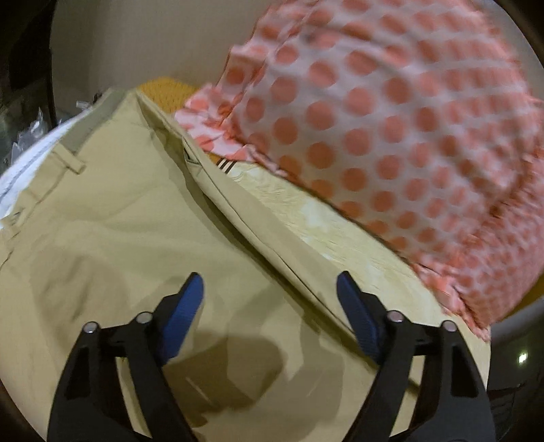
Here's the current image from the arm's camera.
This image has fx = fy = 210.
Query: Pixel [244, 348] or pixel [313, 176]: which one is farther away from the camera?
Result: pixel [313, 176]
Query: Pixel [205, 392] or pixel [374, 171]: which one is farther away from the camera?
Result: pixel [374, 171]
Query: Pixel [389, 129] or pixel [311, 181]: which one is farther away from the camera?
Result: pixel [311, 181]
